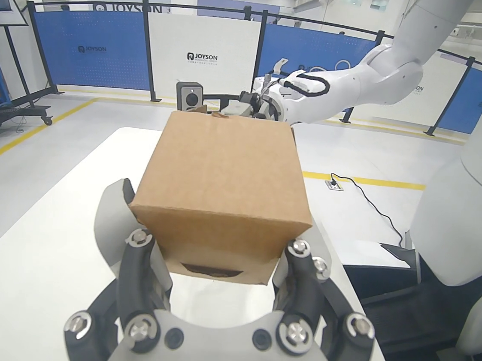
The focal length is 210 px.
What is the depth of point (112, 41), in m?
2.550
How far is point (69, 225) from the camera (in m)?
0.363
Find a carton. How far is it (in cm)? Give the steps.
Position in the image: (222, 178)
Endpoints: (137, 188), (308, 207)
Apparent size = sqrt((308 - 137)^2 + (207 - 188)^2) = 172 px
Physical size: about 7.3 cm
Depth = focal length * physical size / apparent size = 210 * 7.3 / 172 = 8.9 cm
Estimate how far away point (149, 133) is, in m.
0.698
